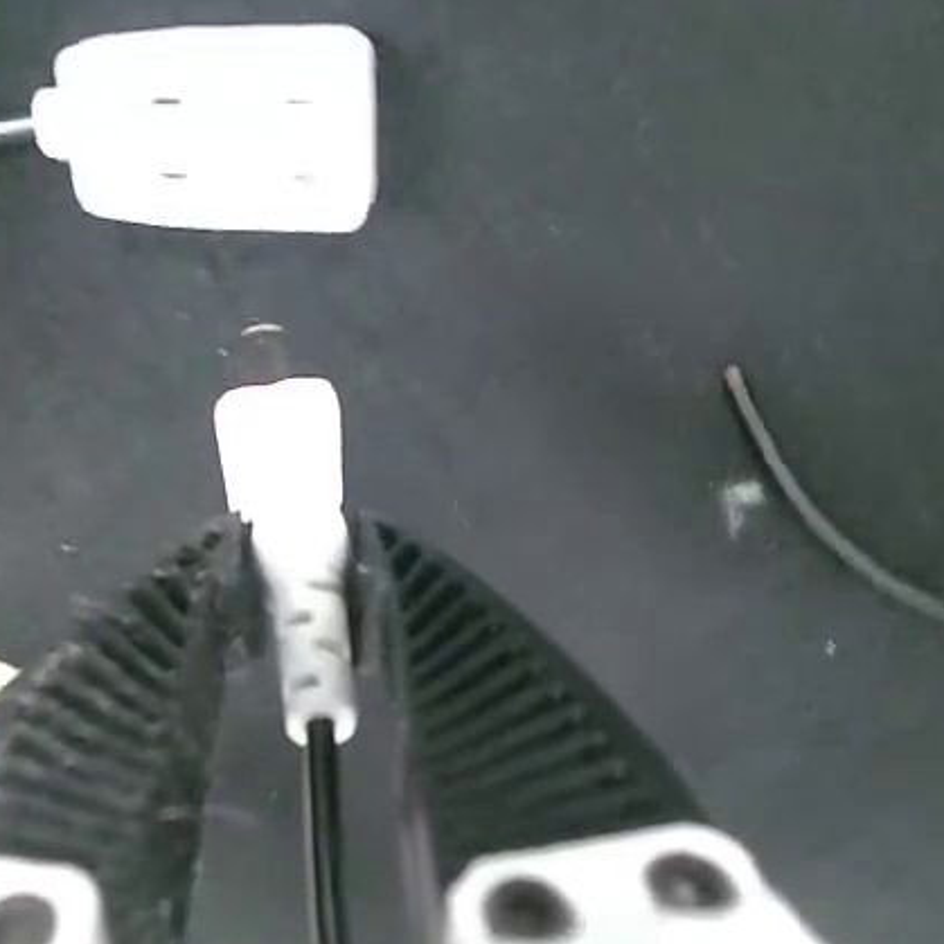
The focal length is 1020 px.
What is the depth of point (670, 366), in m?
0.202
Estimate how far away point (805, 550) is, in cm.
22.1
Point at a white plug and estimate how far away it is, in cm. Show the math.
Pixel: (183, 125)
Edges: (34, 128), (375, 128)
Size in pixels = 375 - 34 = 341 px
True size: about 6.0 cm
Depth = focal length * true size / size in pixels = 1020 * 6.0 / 341 = 17.9 cm
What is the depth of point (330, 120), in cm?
16.6
